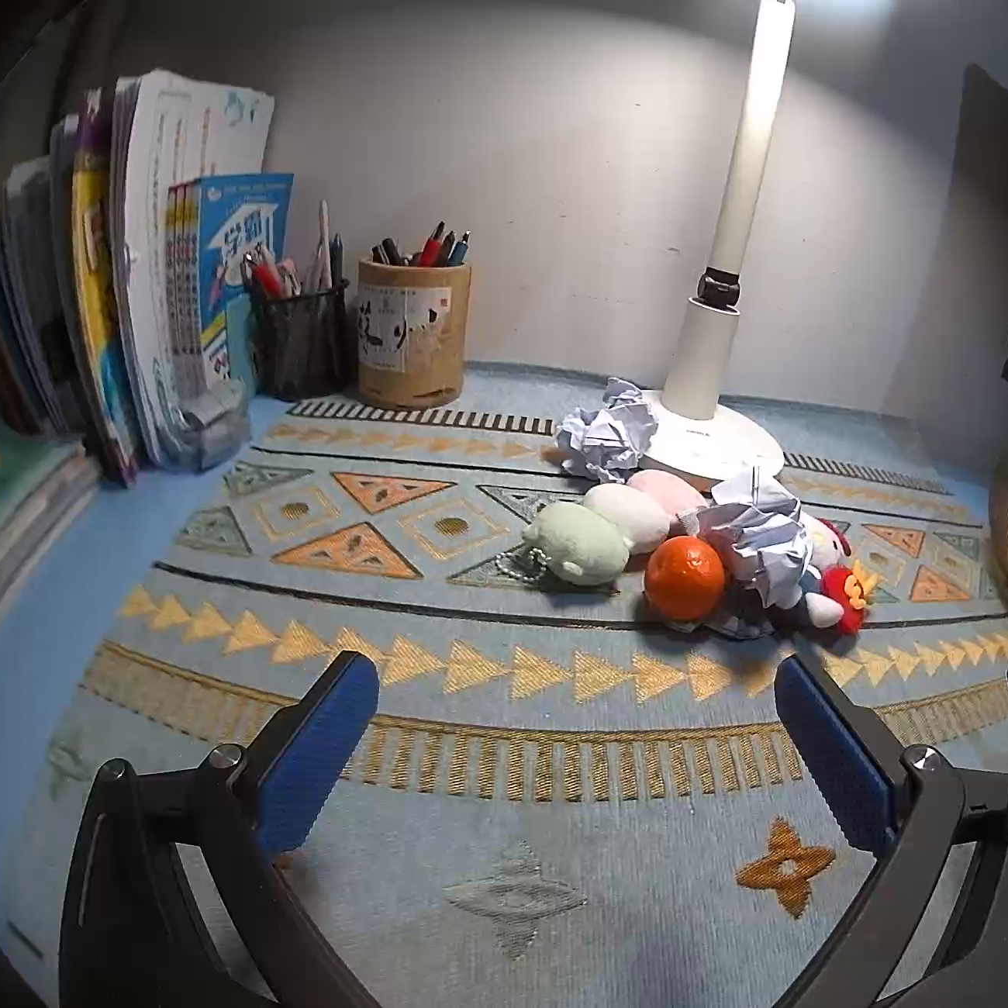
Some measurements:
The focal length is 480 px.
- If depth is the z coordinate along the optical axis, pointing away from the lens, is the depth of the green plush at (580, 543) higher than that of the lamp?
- No.
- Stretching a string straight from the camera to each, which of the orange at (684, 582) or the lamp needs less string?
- The orange.
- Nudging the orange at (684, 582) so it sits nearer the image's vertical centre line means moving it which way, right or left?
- Left.
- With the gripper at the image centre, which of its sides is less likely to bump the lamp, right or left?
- Left.
